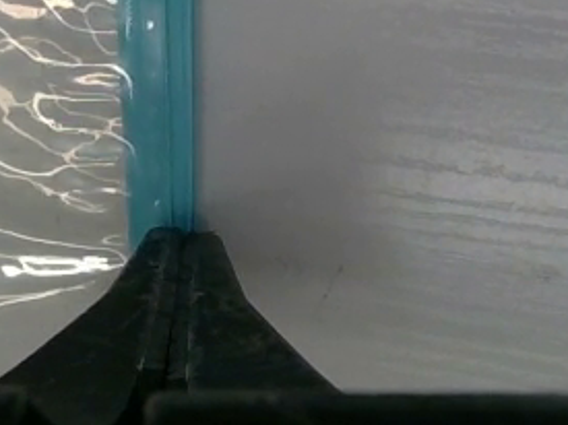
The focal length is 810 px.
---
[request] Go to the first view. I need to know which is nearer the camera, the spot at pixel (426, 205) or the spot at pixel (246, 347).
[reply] The spot at pixel (246, 347) is closer.
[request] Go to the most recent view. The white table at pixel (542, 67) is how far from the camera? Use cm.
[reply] I'd say 13.3 cm.
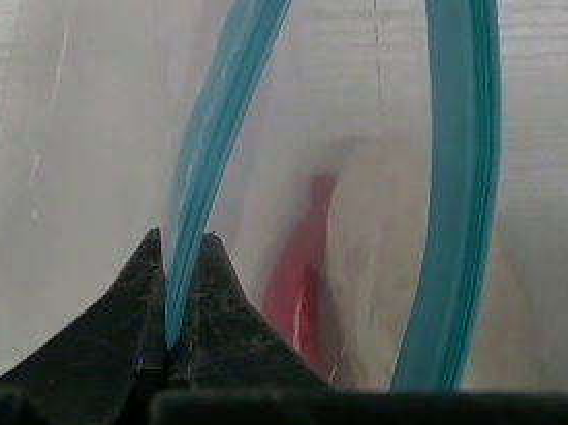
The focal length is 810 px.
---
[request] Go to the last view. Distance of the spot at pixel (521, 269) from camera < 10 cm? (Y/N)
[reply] N
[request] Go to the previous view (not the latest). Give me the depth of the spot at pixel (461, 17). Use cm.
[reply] About 13.0 cm.
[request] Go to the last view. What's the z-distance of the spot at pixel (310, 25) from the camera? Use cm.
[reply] Approximately 26.5 cm.
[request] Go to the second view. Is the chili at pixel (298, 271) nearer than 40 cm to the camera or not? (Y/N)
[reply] Y
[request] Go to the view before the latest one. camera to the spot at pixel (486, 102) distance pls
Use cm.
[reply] I'd say 13.6 cm.
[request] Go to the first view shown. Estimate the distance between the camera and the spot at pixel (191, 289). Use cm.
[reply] Close to 11.2 cm.
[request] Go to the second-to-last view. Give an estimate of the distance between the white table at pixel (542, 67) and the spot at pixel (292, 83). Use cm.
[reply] Best guess: 4.1 cm.
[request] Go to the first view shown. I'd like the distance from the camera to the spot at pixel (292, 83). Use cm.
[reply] 13.5 cm.
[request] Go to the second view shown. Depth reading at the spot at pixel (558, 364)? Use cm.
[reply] Depth: 29.7 cm.
